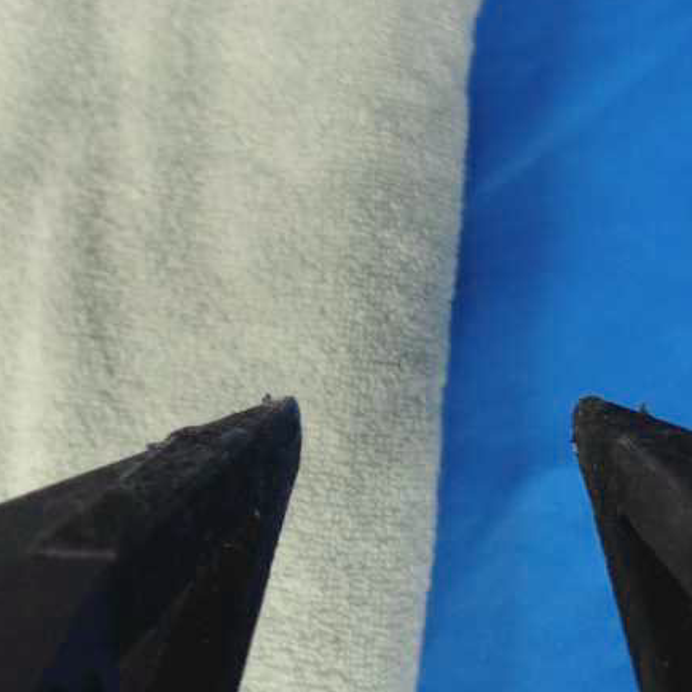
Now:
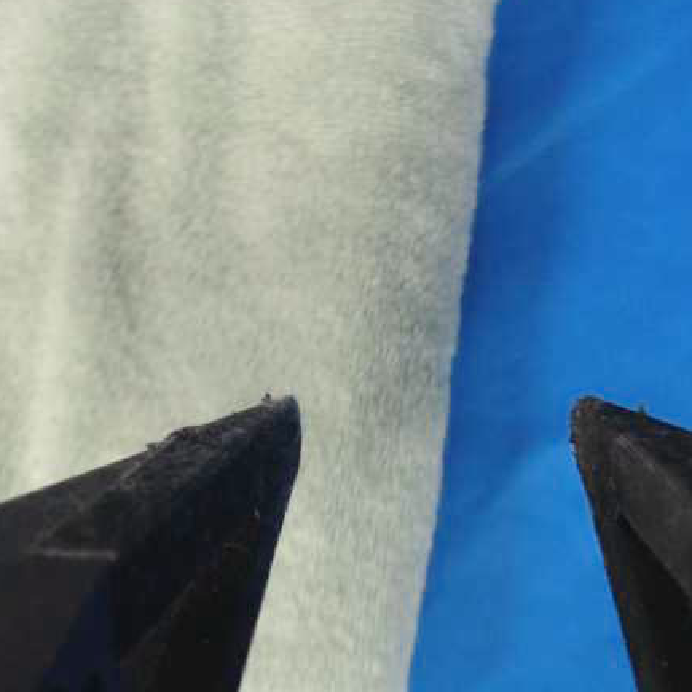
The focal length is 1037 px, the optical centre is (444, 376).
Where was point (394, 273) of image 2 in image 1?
[379, 305]
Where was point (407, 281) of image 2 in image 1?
[392, 312]
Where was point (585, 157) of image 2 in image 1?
[573, 170]
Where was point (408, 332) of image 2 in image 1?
[396, 365]
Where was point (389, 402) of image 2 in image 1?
[379, 440]
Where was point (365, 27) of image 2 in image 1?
[338, 49]
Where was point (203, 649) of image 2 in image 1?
on the gripper
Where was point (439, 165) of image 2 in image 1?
[420, 189]
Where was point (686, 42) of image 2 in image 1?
[673, 46]
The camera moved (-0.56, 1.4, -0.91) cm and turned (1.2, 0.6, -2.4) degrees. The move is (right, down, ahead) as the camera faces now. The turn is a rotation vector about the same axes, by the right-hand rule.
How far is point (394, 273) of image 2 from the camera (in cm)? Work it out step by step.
Match in image 1: (379, 305)
Lens distortion: small
Corrected for the turn = (379, 305) rotated by (-1.2, -0.6, 2.4) degrees = (371, 324)
Disparity in y = 324 − 273 = 51 px
Pixels from centre = 324 − 376 = -52 px
Depth = (focal length × move down − pixels from centre × move ahead) / disparity = (1037 × 1.4 − (-52) × (-0.91)) / 51 = (1451.8 − 47.32) / 51 = 1404.48 / 51 = 27.5 cm
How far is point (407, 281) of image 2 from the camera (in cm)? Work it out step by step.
Match in image 1: (392, 312)
Lens distortion: small
Corrected for the turn = (392, 312) rotated by (-1.2, -0.6, 2.4) degrees = (383, 331)
Disparity in y = 331 − 281 = 50 px
Pixels from centre = 331 − 376 = -45 px
Depth = (focal length × move down − pixels from centre × move ahead) / disparity = (1037 × 1.4 − (-45) × (-0.91)) / 50 = (1451.8 − 40.95) / 50 = 1410.85 / 50 = 28.2 cm
